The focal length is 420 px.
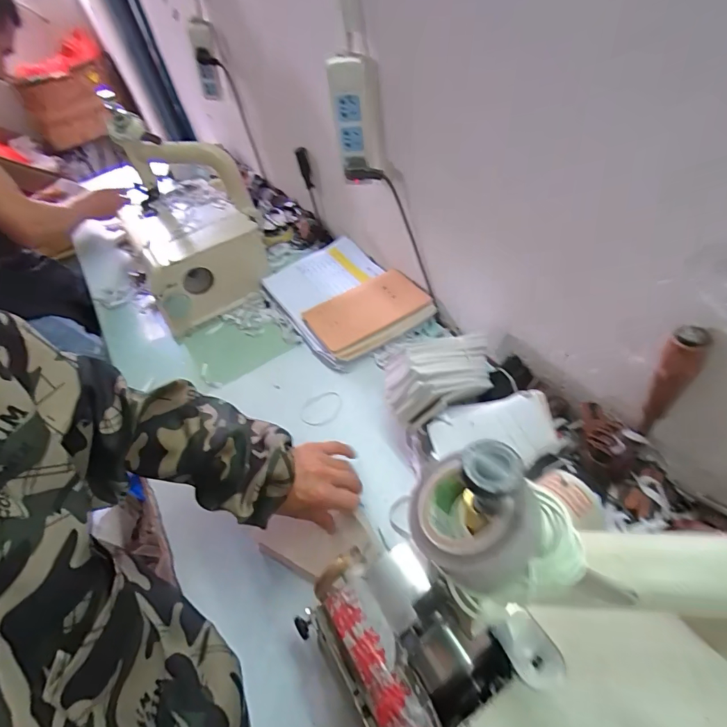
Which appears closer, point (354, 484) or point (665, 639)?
point (665, 639)

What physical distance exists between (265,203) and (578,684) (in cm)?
112.8

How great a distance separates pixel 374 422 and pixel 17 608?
440 millimetres

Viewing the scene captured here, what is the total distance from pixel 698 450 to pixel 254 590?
20.28 inches

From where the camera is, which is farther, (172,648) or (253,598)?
(253,598)

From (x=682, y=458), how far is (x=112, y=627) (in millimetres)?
559

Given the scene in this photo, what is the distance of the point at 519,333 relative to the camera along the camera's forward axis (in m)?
0.60

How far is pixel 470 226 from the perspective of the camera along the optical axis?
2.164ft

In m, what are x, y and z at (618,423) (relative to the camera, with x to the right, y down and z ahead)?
(0.303, 0.072, 0.496)

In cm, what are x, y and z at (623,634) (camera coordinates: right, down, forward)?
(18.7, 19.5, 29.9)

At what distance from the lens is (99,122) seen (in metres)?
2.27

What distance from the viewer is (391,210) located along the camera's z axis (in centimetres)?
86.3

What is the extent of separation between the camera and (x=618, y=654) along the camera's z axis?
29.3 cm

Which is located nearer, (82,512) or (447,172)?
(82,512)

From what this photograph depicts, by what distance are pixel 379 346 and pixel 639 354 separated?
0.38 meters

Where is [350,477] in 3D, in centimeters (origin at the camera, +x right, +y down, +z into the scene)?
(-1.5, 13.3, 48.9)

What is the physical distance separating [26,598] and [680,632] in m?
0.43

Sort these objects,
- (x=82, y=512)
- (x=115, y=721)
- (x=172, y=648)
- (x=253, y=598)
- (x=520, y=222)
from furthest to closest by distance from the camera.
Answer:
(x=520, y=222), (x=253, y=598), (x=172, y=648), (x=82, y=512), (x=115, y=721)

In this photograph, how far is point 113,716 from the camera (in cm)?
26.8

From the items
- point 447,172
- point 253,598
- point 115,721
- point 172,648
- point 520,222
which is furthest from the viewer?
point 520,222

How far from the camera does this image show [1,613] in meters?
0.24

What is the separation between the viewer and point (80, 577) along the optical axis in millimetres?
288

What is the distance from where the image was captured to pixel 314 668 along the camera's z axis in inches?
16.93
